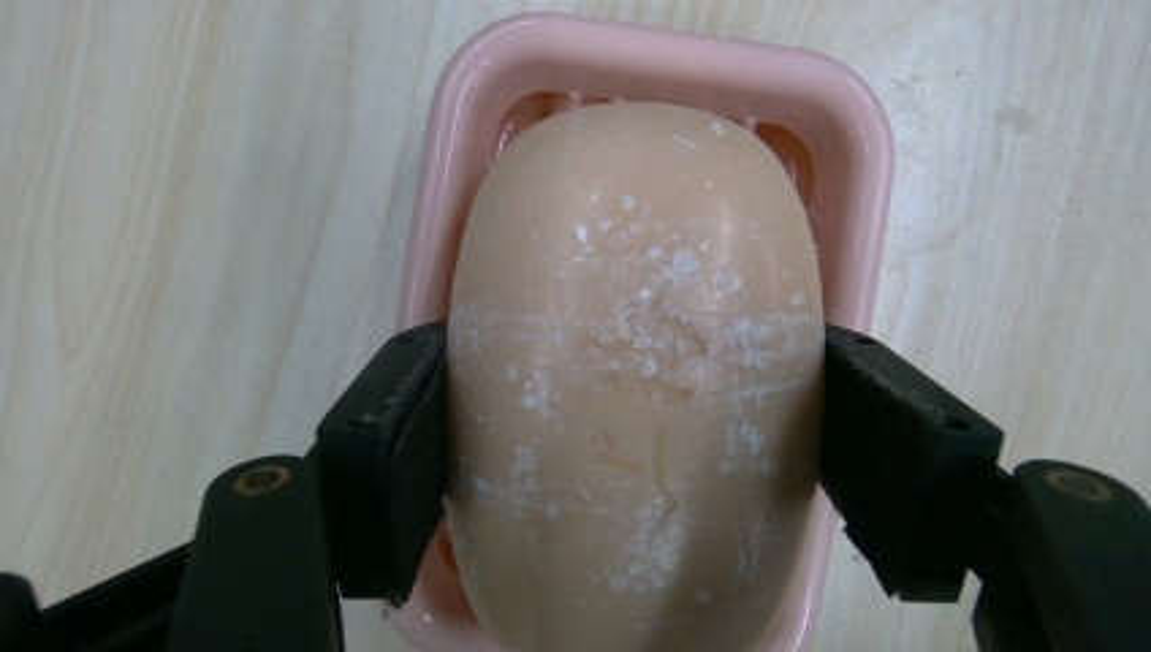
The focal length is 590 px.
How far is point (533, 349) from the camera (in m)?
0.076
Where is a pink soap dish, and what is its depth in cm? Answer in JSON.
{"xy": [544, 63], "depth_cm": 11.0}
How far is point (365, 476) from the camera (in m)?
0.067
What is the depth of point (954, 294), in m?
0.137
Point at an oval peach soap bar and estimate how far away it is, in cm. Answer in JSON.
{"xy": [636, 319], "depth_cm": 7.5}
